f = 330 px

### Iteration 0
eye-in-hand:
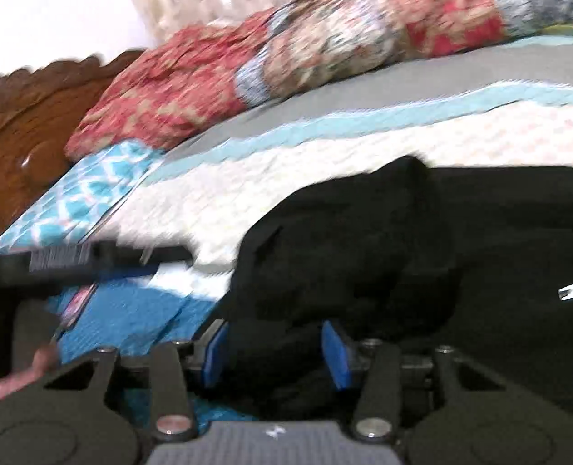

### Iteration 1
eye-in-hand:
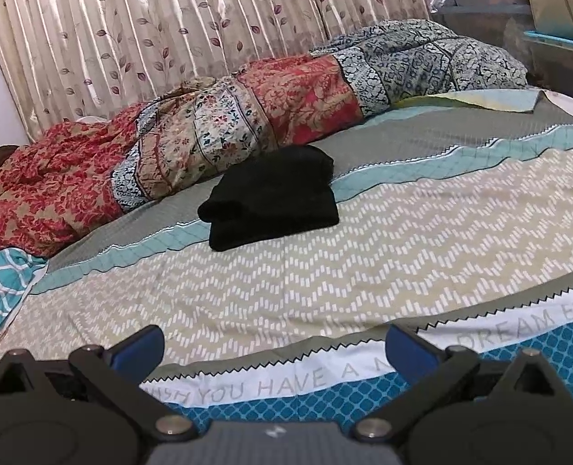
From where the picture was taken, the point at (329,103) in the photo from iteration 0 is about 60 centimetres away.
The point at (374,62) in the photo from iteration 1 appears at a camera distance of 75 centimetres.
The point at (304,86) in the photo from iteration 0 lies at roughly 71 centimetres from the camera.
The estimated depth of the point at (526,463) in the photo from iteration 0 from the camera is 4 centimetres.
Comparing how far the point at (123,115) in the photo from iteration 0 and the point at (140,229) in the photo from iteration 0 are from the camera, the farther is the point at (123,115) in the photo from iteration 0.
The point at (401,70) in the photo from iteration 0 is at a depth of 58 centimetres.
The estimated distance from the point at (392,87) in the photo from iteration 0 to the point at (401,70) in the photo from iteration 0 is 8 centimetres.
